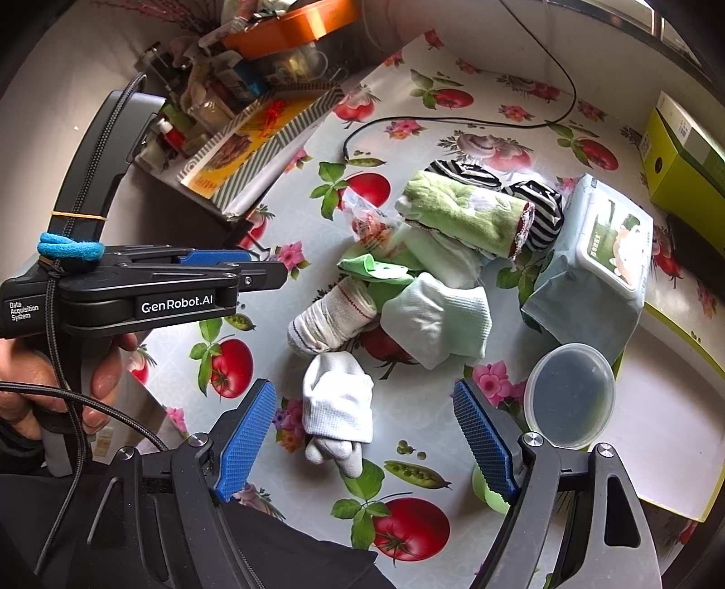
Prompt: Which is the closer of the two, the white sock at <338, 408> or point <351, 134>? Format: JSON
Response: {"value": "white sock at <338, 408>"}

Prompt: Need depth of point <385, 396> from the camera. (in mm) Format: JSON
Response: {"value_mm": 229}

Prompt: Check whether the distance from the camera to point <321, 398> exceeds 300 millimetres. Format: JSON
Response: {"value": false}

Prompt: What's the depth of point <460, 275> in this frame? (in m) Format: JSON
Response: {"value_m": 0.222}

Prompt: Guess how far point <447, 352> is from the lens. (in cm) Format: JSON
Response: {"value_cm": 21.0}

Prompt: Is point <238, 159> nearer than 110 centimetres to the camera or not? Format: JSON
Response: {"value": true}

